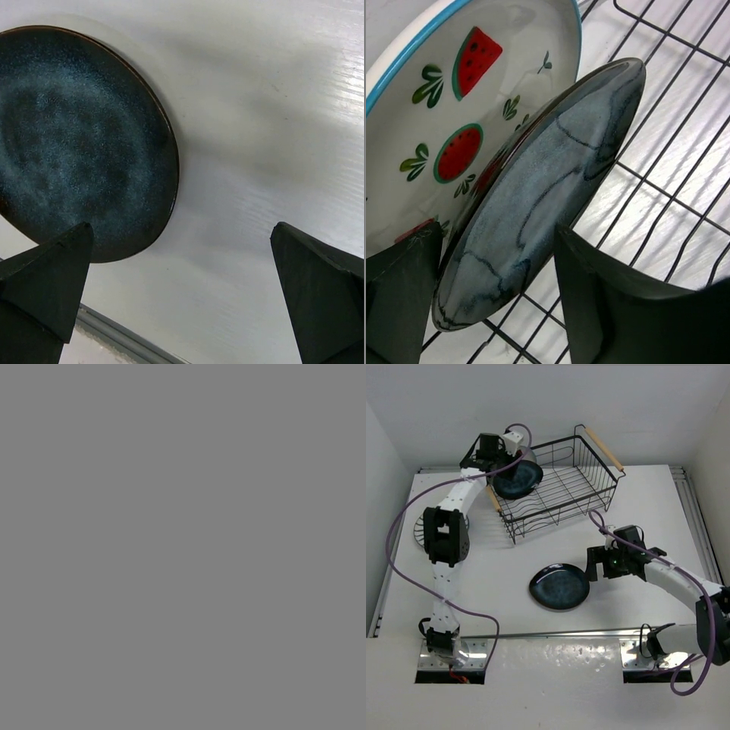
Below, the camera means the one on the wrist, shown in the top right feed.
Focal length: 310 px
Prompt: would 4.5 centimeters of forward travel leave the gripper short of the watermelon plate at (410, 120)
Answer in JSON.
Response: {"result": false}

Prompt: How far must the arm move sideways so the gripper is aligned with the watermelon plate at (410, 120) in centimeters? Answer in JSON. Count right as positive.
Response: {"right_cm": -3.4}

